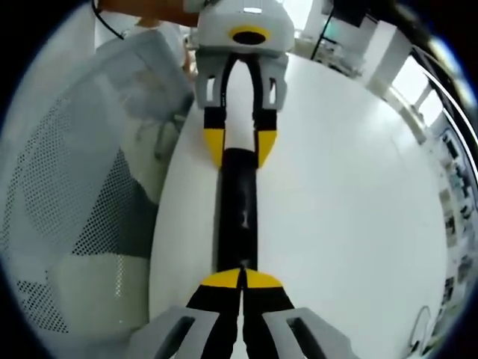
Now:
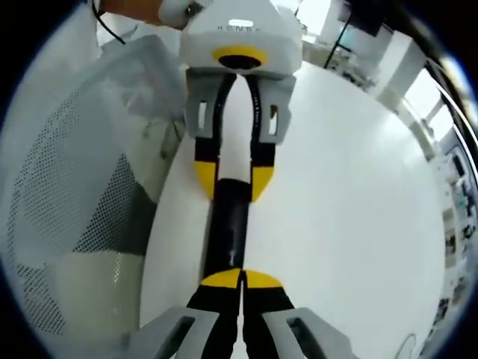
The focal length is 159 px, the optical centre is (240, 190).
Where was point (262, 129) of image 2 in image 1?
[264, 99]
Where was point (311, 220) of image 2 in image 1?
[315, 183]
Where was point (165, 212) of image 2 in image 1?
[174, 182]
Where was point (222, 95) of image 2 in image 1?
[227, 71]
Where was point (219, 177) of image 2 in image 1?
[226, 147]
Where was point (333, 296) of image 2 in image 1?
[348, 258]
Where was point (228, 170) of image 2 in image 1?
[233, 141]
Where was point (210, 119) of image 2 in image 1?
[218, 90]
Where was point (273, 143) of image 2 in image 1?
[274, 110]
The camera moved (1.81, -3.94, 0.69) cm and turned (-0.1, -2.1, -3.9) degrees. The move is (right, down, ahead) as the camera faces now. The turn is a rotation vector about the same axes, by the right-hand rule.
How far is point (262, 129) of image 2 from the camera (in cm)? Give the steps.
Match in image 1: (264, 99)
Lens distortion: too large to triangulate
Estimated depth ≈ 13.1 cm
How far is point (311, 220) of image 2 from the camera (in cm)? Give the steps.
Match in image 1: (315, 183)
Lens distortion: too large to triangulate
Estimated depth ≈ 18.3 cm
